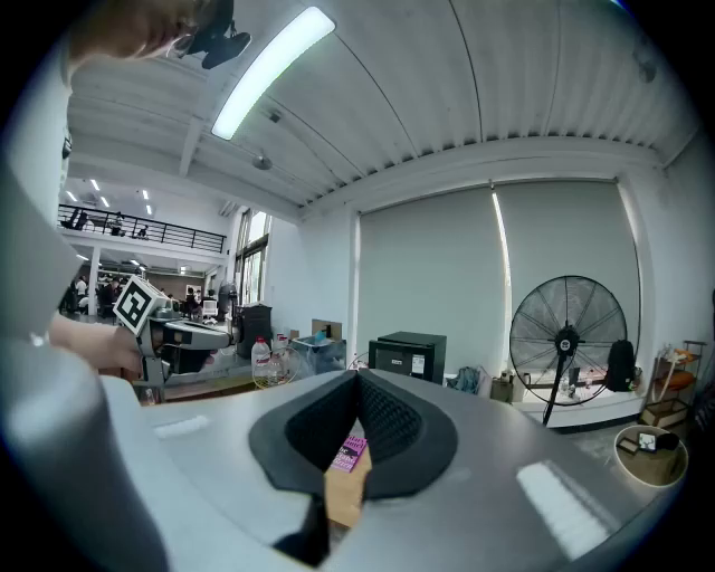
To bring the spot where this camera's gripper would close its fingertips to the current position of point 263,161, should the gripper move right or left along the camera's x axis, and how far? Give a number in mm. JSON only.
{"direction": "left", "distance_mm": 838}

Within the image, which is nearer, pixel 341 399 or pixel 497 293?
pixel 341 399

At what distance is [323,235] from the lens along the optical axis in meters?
2.49

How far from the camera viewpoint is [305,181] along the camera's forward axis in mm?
2075

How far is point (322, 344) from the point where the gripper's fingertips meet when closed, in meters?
1.82

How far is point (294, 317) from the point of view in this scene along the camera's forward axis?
108.57 inches

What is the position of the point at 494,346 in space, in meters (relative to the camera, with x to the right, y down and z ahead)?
(1.362, 0.583, 1.343)

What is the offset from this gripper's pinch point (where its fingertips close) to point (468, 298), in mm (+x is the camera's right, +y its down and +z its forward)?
(1144, 61, 1415)

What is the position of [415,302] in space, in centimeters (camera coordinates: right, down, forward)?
(66.3, 16.4, 183.2)

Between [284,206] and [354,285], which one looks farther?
[284,206]

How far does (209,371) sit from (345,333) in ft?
6.27

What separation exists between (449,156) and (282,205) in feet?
8.00

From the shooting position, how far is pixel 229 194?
1.78 meters

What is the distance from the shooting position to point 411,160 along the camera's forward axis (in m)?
1.63

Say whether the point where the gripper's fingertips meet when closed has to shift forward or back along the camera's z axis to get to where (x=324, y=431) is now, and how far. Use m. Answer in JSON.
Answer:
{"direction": "back", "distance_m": 0.037}

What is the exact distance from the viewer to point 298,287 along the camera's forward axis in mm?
2743

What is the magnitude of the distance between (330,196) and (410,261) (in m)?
1.53

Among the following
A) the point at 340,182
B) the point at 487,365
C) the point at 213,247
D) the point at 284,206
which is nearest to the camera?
the point at 487,365

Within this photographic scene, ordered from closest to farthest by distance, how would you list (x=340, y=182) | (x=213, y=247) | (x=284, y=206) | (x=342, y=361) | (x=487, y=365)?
(x=487, y=365) < (x=342, y=361) < (x=340, y=182) < (x=284, y=206) < (x=213, y=247)

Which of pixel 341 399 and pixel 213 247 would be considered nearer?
pixel 341 399

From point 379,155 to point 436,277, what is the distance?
4.973 ft

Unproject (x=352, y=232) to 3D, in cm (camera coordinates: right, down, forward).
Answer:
(-4.4, -74.6, 224.6)

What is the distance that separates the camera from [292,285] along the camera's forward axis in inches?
112.64

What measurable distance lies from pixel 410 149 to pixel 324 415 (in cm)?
220.6

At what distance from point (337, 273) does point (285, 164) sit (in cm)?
153.6

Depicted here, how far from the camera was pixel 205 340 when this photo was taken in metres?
0.19

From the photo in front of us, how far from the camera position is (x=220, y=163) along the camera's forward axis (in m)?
1.43
